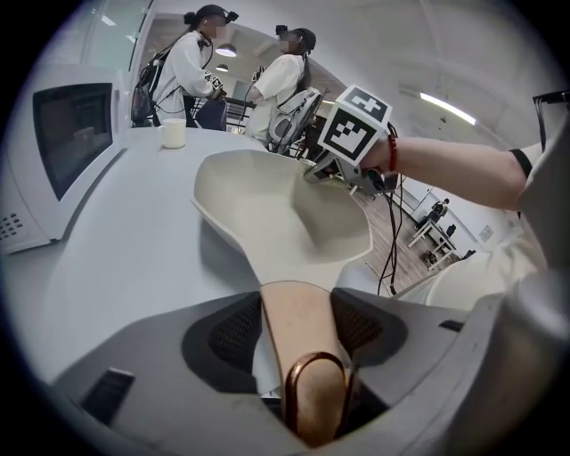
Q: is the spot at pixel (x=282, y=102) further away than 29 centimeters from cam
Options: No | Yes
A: Yes
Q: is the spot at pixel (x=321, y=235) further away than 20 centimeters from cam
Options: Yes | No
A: Yes
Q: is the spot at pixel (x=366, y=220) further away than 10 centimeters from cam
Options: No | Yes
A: Yes
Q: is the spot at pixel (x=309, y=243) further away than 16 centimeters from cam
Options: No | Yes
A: Yes
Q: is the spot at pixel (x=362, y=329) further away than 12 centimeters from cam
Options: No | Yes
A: No
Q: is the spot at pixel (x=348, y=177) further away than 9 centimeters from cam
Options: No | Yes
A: Yes
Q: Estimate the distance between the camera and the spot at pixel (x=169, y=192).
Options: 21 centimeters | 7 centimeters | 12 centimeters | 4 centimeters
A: 21 centimeters
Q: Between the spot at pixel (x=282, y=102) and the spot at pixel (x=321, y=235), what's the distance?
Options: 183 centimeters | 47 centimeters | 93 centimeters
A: 93 centimeters
